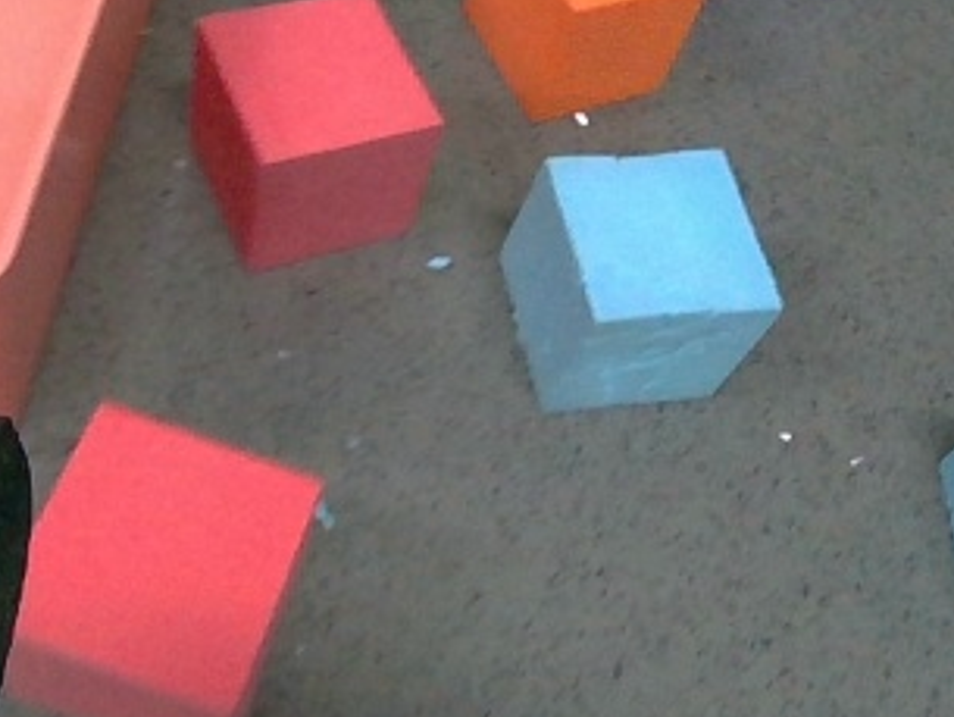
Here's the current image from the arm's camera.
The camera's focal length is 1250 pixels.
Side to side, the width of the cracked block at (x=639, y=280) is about 3.3 inches.
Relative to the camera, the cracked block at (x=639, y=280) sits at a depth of 14.3 inches.
